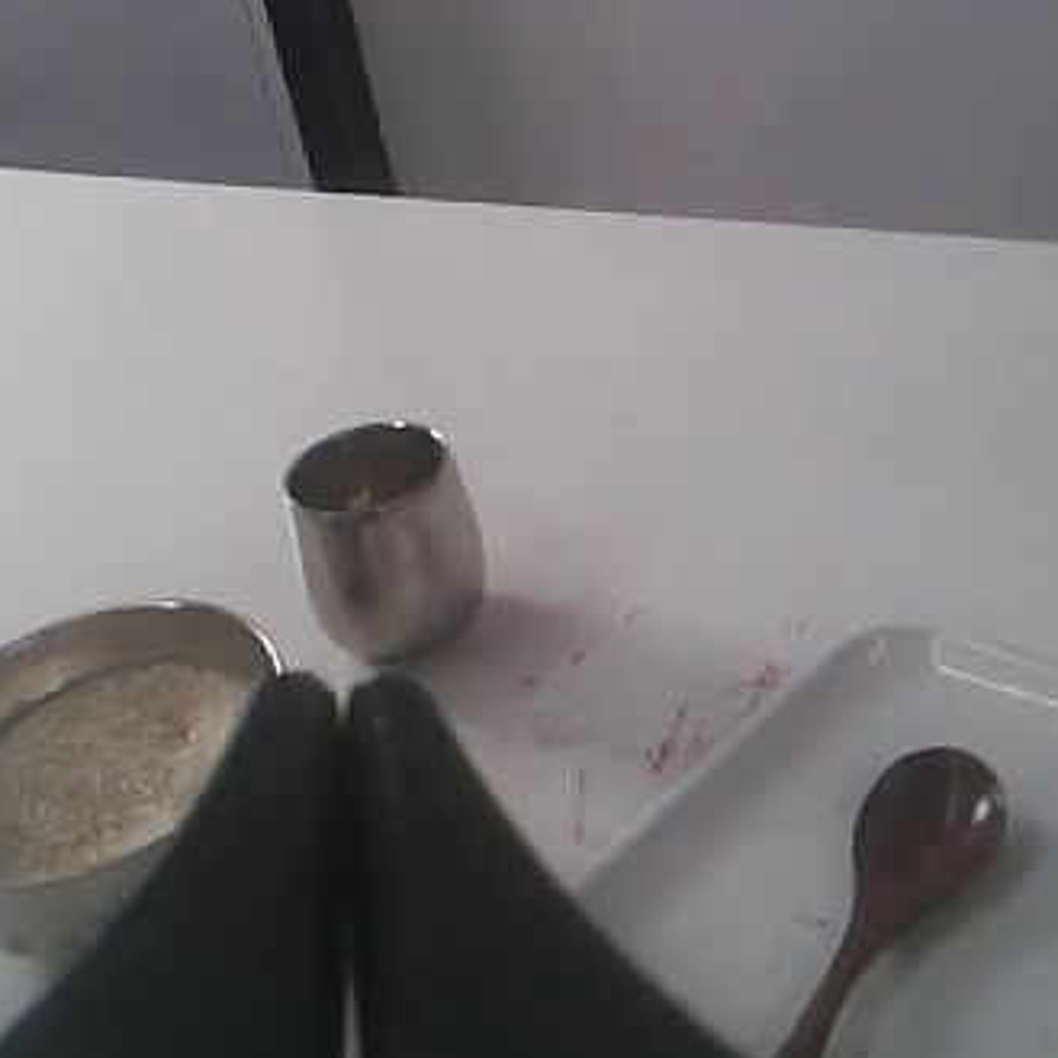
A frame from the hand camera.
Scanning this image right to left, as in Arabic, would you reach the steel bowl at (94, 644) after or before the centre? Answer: After.
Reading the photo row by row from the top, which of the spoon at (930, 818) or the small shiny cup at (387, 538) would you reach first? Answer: The small shiny cup.
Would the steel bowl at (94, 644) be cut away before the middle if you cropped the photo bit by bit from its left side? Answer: Yes.
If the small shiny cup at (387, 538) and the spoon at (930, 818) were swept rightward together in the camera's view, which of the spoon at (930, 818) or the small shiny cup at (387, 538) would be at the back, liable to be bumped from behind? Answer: The small shiny cup.
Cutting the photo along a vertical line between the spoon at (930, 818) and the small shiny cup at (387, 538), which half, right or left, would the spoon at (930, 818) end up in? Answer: Right.
